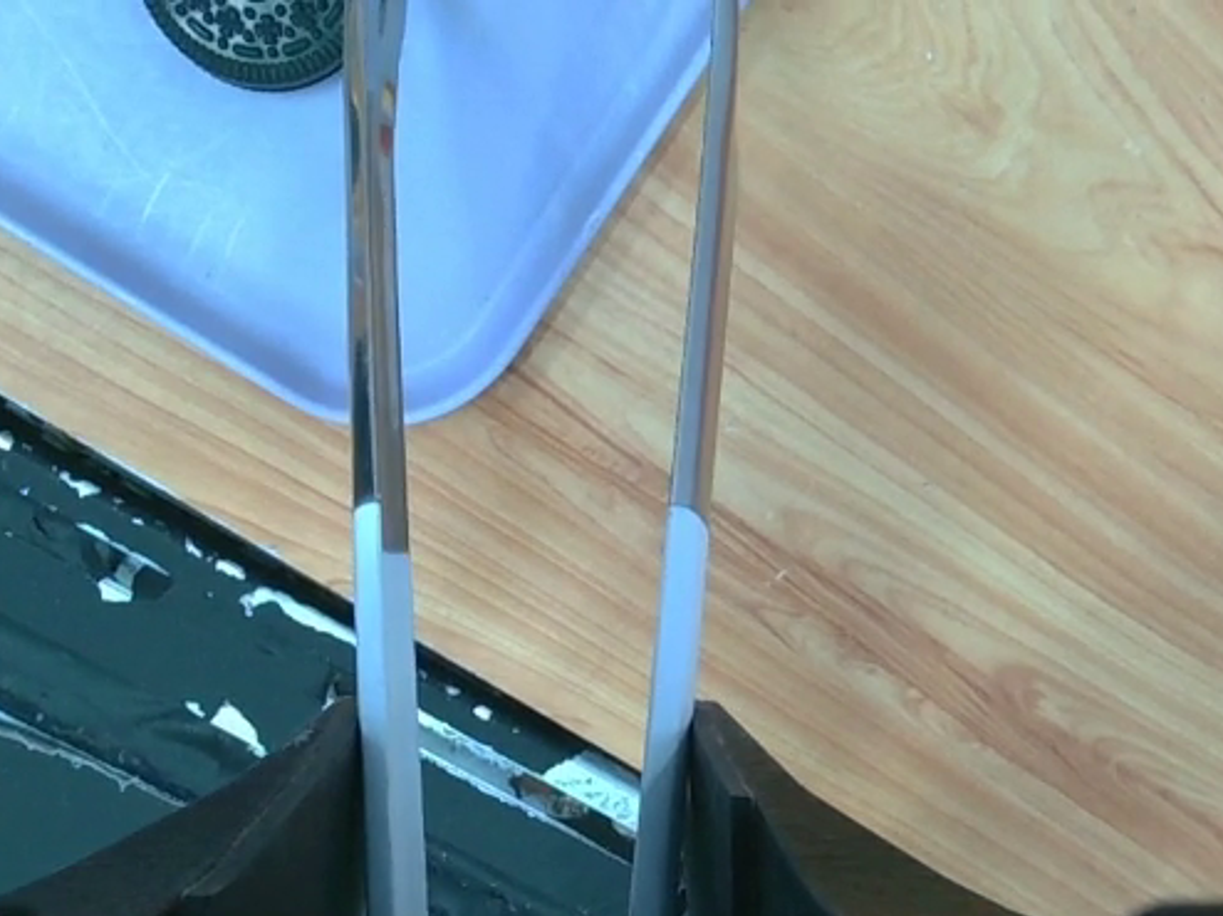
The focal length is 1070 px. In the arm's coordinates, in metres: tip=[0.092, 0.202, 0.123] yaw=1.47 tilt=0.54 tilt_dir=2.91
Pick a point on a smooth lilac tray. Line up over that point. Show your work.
Smooth lilac tray: at (162, 174)
Spot straight below the gripper: (513, 520)
Offset right in the image ≈ -0.071 m
Offset up in the image ≈ 0.076 m
Image right, in the arm's axes = (cos(yaw), sin(yaw)) = (cos(1.47), sin(1.47)) = (0.101, 0.995)
Image up, in the arm's axes = (-sin(yaw), cos(yaw)) = (-0.995, 0.101)
Move = offset right × image right + offset up × image up = -0.071 × (0.101, 0.995) + 0.076 × (-0.995, 0.101) = (-0.083, -0.063) m
Target = tip + move = (0.092, 0.202) + (-0.083, -0.063) = (0.009, 0.139) m
Length of the move = √((-0.083)² + (-0.063)²) = 0.104 m
Lined up to begin with (within 0.02 m)? 0.104 ≥ 0.02, so no
